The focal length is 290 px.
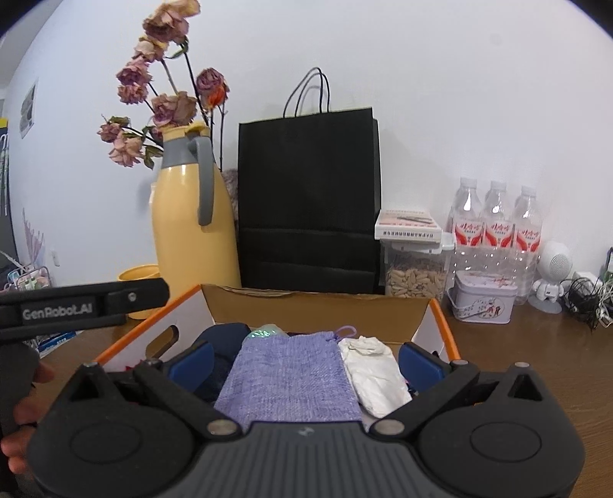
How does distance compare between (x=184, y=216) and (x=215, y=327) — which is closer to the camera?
(x=215, y=327)

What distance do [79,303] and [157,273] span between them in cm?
38.9

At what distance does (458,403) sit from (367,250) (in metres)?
0.390

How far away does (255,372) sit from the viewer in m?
0.215

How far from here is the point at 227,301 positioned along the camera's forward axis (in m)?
0.402

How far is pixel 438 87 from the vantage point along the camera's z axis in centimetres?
41.2

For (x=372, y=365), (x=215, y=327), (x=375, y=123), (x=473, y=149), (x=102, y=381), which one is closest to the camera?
(x=102, y=381)

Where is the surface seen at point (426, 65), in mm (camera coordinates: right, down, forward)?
(230, -405, 401)

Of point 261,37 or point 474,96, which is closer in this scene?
point 474,96

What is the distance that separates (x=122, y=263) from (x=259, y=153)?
2.343 ft

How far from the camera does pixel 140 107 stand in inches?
24.99

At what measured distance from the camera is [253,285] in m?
0.550

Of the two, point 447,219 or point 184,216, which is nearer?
point 184,216

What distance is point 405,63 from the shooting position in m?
0.413

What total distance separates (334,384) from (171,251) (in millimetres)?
331

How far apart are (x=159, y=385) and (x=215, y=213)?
0.366m

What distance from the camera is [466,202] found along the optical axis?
441 millimetres

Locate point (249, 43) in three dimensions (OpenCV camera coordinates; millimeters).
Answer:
(-133, -538, 485)

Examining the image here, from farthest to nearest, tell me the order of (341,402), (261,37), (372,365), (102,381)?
1. (261,37)
2. (372,365)
3. (341,402)
4. (102,381)

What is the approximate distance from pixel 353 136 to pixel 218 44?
0.474m

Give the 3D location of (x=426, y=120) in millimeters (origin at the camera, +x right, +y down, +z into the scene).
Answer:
(225, -294, 445)

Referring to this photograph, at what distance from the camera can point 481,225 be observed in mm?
433

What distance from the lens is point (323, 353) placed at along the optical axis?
229 millimetres
